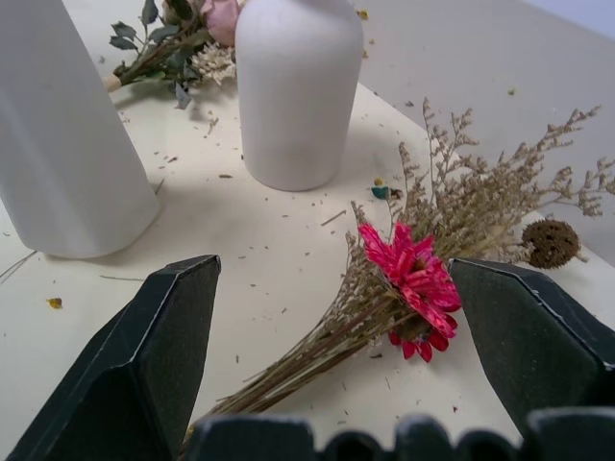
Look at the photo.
I need to know if the rounded vase at (x=297, y=87) is closer than 10 centimetres to the camera. (yes/no) -> no
Checking: how far is the rounded vase at (x=297, y=87) from the grass bouquet at (x=422, y=260)? (in centimeters) -> 12.9
Depth estimate for the grass bouquet at (x=422, y=260), please. (in centimeters) -> 20.2
Please report the distance between the lens and the spot at (x=156, y=121). (in centimeters) -> 34.2
Checking: how far is the spot at (x=82, y=314) from my camera right now? (in centimeters) -> 21.7
How far off is the spot at (x=301, y=89) from whoever took this picture? (in centimeters) -> 23.6
